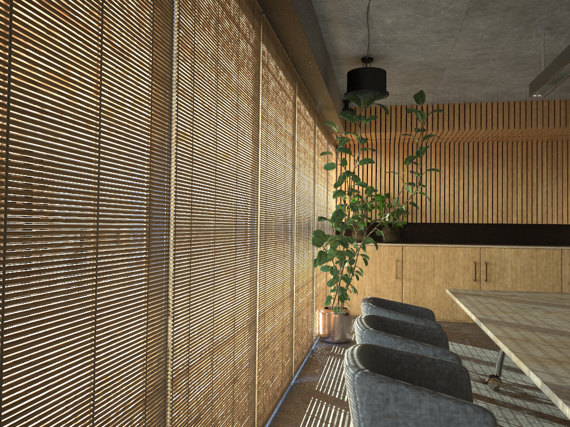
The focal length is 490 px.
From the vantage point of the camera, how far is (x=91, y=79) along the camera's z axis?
1.48m

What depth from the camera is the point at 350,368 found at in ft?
7.16

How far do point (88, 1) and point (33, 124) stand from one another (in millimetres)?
464

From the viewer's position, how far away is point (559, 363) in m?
2.28

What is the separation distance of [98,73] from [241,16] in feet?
5.66

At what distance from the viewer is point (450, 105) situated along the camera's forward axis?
7697 mm

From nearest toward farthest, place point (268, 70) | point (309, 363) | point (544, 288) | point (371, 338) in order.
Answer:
1. point (371, 338)
2. point (268, 70)
3. point (309, 363)
4. point (544, 288)

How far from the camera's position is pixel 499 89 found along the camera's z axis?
691 cm

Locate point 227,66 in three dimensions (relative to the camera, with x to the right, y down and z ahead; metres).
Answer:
(-0.32, -0.82, 2.77)

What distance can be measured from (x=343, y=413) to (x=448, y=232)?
18.4 feet

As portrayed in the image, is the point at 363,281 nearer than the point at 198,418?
No

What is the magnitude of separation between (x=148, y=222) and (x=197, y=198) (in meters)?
0.50

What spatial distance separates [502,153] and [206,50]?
766 cm

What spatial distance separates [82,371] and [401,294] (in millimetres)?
7348

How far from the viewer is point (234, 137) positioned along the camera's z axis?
2901mm

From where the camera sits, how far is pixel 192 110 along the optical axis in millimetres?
2277

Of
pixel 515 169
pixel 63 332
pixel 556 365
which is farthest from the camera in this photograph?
pixel 515 169

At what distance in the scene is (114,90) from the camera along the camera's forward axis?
1608 mm

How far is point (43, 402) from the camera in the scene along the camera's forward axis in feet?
4.20

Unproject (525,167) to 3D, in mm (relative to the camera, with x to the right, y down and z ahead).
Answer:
(4153, -792, 8516)

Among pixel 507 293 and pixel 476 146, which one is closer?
pixel 507 293

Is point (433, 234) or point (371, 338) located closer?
point (371, 338)

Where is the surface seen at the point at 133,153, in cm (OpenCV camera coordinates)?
(-53, -21, 173)
